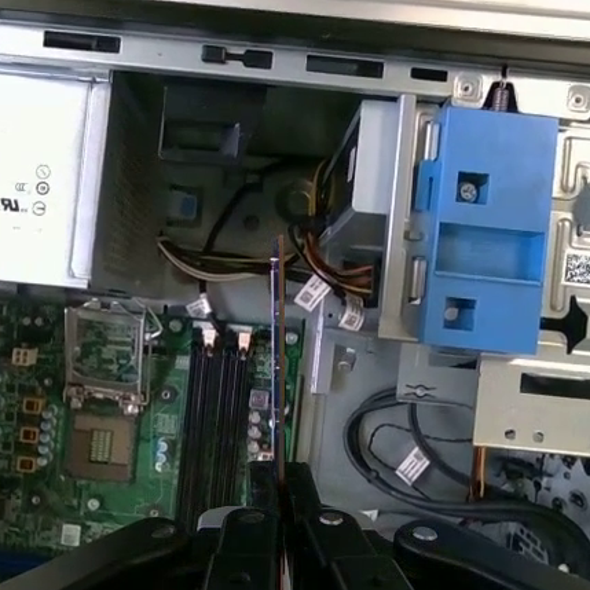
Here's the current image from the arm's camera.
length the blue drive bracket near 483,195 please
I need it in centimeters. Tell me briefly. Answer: Estimated 8.1 cm.
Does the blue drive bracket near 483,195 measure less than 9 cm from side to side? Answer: Yes
